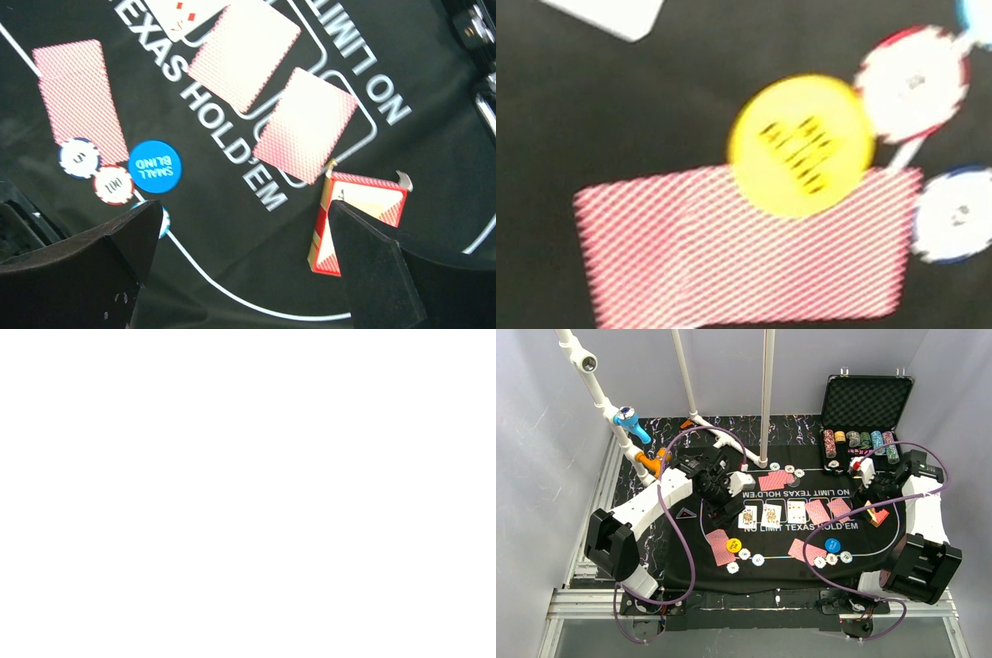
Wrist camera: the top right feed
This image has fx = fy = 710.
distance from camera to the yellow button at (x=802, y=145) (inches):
9.9
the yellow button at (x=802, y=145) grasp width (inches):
2.1
